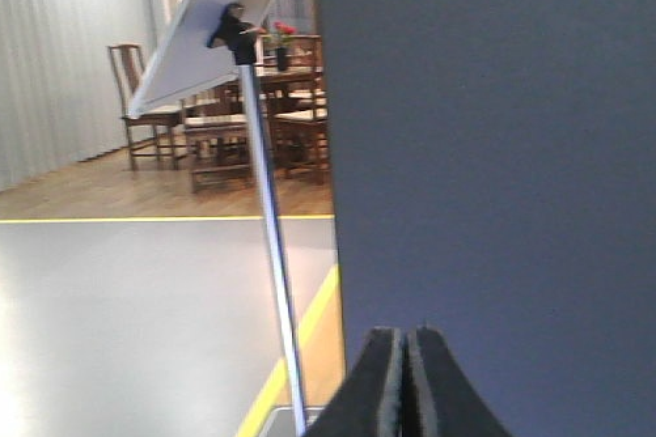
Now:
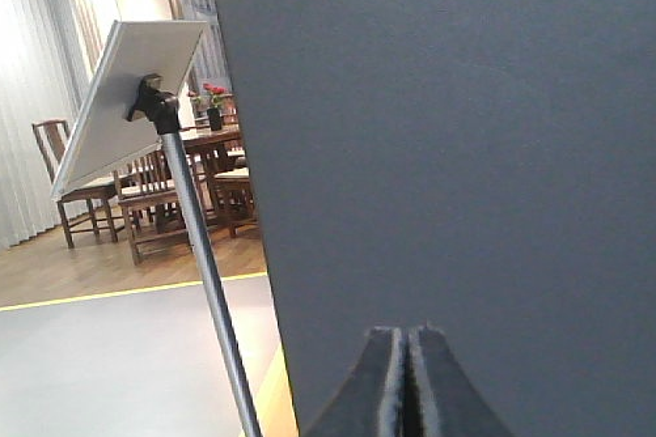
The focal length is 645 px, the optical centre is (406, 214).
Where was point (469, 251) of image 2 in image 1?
[539, 213]
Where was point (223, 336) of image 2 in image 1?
[275, 272]
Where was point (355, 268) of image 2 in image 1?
[421, 217]
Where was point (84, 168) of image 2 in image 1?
[163, 89]
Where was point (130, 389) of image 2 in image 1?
[179, 310]
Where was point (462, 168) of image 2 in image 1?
[544, 126]
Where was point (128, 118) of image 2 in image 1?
[209, 45]
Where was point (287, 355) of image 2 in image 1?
[344, 293]
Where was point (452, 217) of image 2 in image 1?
[526, 176]
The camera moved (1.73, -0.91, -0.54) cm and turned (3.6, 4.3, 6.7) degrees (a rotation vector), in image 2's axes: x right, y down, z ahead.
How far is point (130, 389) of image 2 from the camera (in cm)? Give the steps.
Same point in image 1: (179, 310)
Lens distortion: small
Corrected for the turn = (179, 310) rotated by (-3.6, -4.3, -6.7) degrees = (136, 385)
Parallax in x = 136 − 130 = 6 px, too small to triangulate
Depth by eye ≈ 247.3 cm
